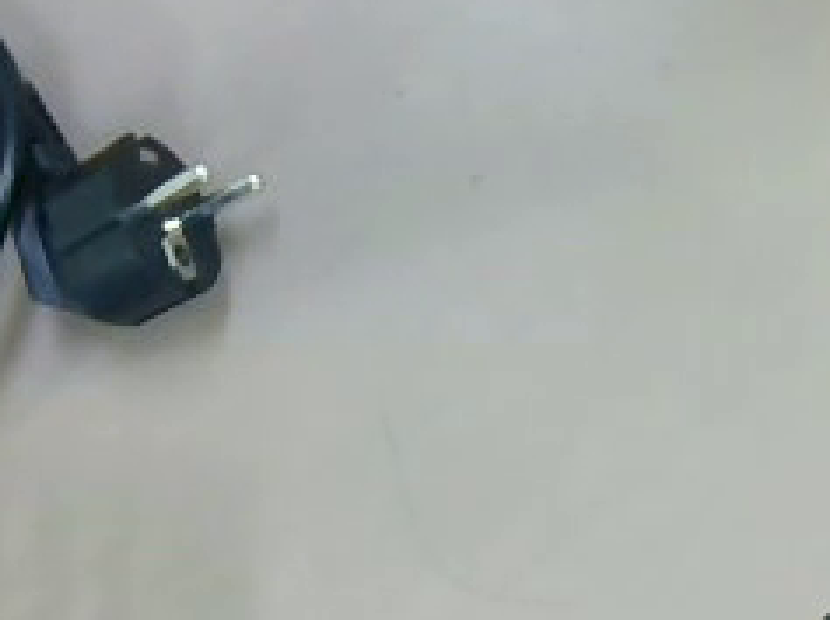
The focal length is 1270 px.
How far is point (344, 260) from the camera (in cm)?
28.0
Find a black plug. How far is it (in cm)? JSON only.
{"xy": [120, 229], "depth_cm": 25.3}
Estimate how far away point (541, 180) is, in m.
0.28
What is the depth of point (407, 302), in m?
0.28
